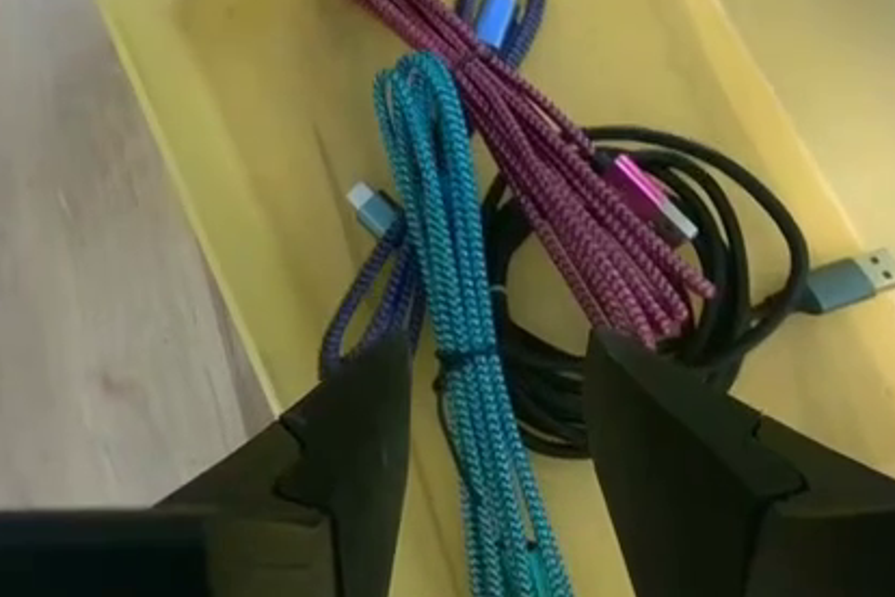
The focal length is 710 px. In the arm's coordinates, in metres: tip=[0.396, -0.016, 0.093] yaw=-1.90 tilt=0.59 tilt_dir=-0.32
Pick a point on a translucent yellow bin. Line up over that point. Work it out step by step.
Translucent yellow bin: at (757, 27)
Going straight down, the gripper lands at: (492, 385)
Error right in the picture ≈ 0.091 m
Error up in the picture ≈ 0.119 m
Picture right, in the arm's axes = (cos(yaw), sin(yaw)) = (cos(-1.90), sin(-1.90)) = (-0.323, -0.946)
Picture up, in the arm's axes = (-sin(yaw), cos(yaw)) = (0.946, -0.323)
Move = error right · picture right + error up · picture up = 0.091 · (-0.323, -0.946) + 0.119 · (0.946, -0.323) = (0.083, -0.125) m
New position = tip + move = (0.396, -0.016) + (0.083, -0.125) = (0.479, -0.141) m
Distance to move = √(0.083² + (-0.125)²) = 0.150 m
Lined up before the move (within 0.02 m)? 0.150 ≥ 0.02, so no
